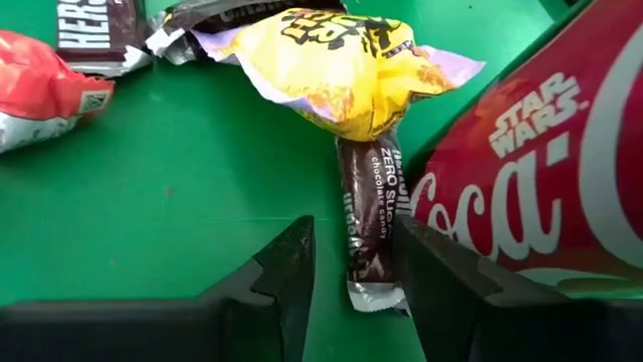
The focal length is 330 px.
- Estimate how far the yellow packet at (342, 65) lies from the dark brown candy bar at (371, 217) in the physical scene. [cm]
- 4.6 cm.
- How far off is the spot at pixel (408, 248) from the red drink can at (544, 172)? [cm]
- 3.9 cm.
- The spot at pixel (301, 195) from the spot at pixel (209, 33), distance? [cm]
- 6.5 cm.
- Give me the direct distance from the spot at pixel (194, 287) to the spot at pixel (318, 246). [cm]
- 4.0 cm.
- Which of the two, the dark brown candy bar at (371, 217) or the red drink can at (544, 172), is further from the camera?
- The dark brown candy bar.
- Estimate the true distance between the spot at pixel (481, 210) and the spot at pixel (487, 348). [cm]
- 3.3 cm.
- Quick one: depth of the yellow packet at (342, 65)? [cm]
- 9.2 cm.
